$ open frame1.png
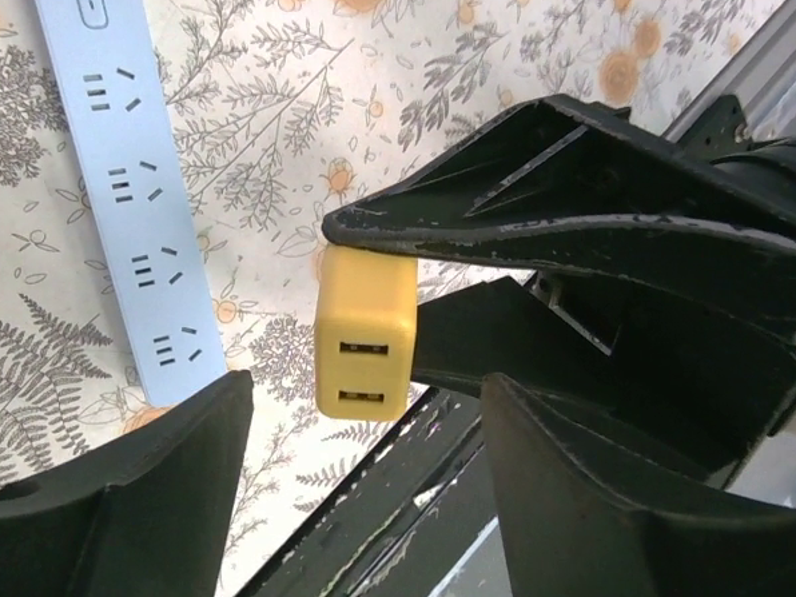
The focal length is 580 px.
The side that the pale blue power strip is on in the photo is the left.
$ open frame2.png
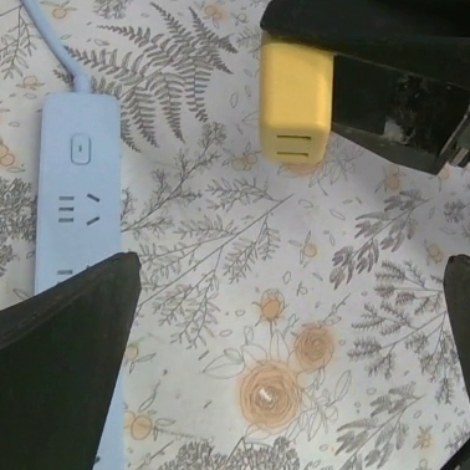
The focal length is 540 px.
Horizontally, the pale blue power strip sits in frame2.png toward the left.
